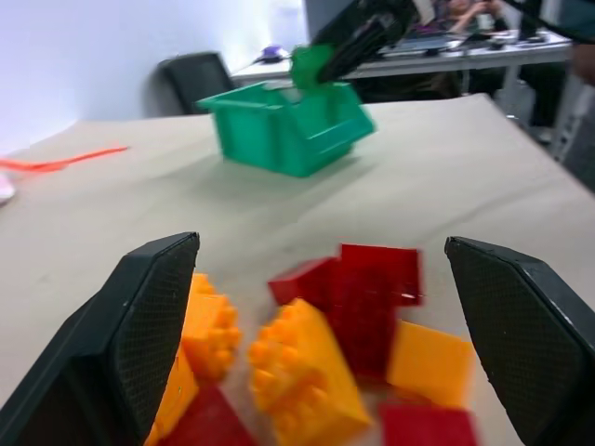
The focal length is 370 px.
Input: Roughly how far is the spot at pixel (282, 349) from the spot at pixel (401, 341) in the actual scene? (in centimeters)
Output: roughly 5.5cm
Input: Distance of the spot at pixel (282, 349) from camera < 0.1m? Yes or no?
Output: no
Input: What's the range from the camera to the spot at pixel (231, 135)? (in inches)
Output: roughly 19.3in
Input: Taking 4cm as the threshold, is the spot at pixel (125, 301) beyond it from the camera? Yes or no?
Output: yes
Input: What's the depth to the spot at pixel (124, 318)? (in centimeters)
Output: roughly 6.1cm
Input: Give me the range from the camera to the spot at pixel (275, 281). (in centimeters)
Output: roughly 22.1cm
